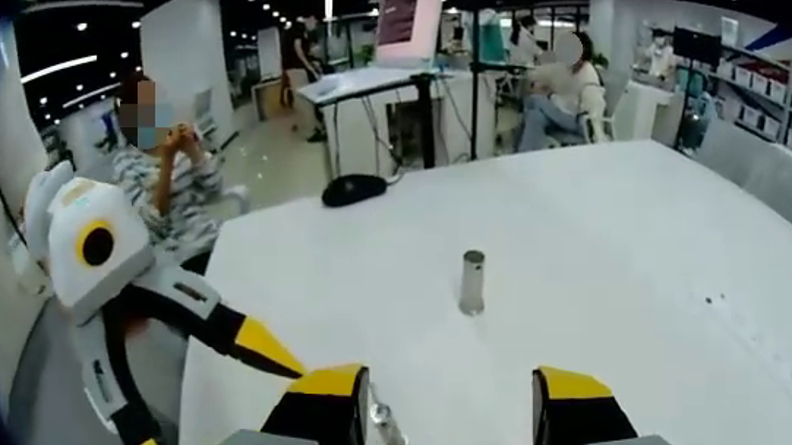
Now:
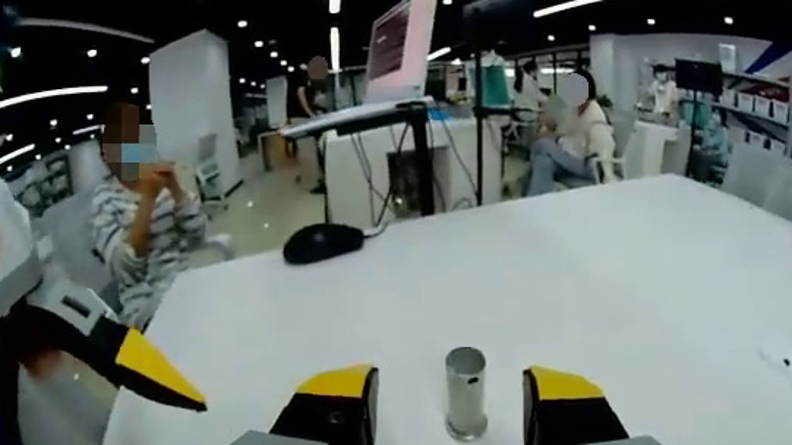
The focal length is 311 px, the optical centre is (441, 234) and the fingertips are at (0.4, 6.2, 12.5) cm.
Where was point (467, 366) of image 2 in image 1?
[477, 261]
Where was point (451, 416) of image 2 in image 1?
[463, 299]
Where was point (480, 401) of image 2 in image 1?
[481, 287]
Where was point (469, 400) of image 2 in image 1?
[475, 282]
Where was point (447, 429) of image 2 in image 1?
[459, 309]
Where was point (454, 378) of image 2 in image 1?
[467, 267]
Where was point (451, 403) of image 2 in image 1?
[463, 288]
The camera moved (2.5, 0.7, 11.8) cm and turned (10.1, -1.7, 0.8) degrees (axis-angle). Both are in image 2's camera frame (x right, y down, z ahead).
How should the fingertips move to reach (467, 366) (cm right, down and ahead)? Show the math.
Same point in image 1: (477, 261)
Lens distortion: too large to triangulate
Depth ≈ 13.4 cm
Right of the camera ≈ 1.2 cm
Down from the camera ≈ 6.1 cm
Offset = (right, down, depth) - fingertips = (1.2, 6.1, 13.4) - (0.4, 6.2, 12.5) = (0.8, -0.1, 0.9) cm
Between the fingers? maybe
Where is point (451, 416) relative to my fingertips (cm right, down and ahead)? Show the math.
Same point in image 1: (463, 299)
Lens distortion: too large to triangulate
Depth ≈ 15.2 cm
Right of the camera ≈ 0.6 cm
Down from the camera ≈ 10.1 cm
Offset = (right, down, depth) - fingertips = (0.6, 10.1, 15.2) - (0.4, 6.2, 12.5) = (0.2, 3.9, 2.7) cm
Between the fingers? no
